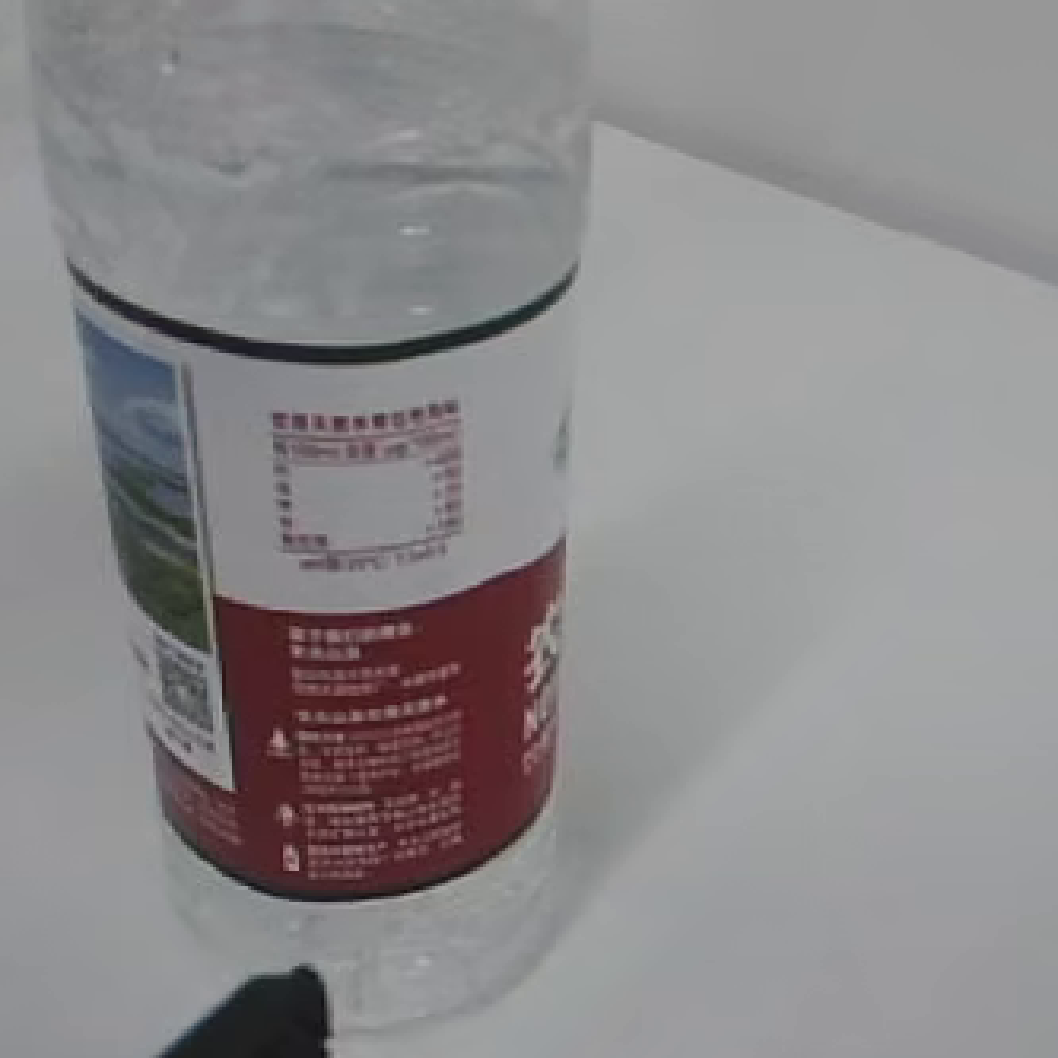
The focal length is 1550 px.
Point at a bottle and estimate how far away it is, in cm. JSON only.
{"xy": [319, 198], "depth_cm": 16.7}
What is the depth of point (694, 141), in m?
0.57
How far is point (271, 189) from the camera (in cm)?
16.6
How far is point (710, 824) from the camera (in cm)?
30.0
